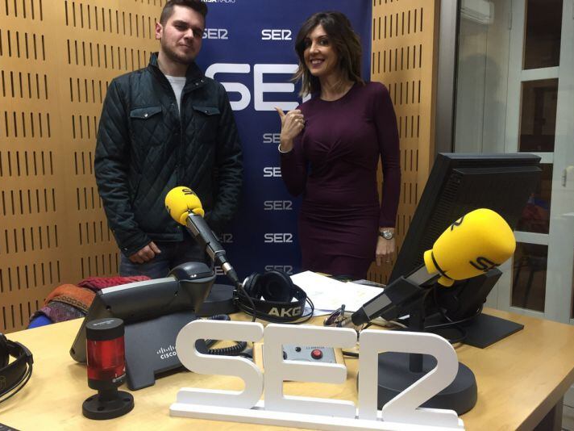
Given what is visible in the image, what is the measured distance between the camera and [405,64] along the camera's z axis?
9.45 feet

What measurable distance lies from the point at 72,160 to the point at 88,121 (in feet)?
0.77

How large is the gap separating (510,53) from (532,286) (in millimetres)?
1223

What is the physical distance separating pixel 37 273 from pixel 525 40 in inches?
110

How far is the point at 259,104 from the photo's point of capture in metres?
2.97

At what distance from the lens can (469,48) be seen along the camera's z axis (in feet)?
9.20

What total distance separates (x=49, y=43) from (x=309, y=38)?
4.42ft

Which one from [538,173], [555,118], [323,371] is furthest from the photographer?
[555,118]

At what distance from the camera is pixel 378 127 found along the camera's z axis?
8.47 ft

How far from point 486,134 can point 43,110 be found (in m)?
2.38

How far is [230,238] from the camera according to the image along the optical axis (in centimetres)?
304

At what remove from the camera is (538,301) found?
8.66ft

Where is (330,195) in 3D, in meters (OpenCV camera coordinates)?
(0.22, -0.10, 2.56)

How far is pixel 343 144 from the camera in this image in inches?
98.7

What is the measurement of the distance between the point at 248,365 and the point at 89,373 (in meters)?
0.30

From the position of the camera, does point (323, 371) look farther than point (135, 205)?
No

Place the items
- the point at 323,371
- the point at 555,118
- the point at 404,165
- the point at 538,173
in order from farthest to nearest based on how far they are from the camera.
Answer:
the point at 404,165 > the point at 555,118 > the point at 538,173 > the point at 323,371

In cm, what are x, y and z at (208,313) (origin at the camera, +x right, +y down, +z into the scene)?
(-23, 29, 148)

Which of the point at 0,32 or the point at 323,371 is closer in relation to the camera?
the point at 323,371

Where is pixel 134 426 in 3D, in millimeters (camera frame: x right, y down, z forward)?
(-281, 388, 931)

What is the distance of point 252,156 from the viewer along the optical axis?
301cm

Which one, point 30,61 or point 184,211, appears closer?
point 184,211

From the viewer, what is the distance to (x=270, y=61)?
9.63 feet
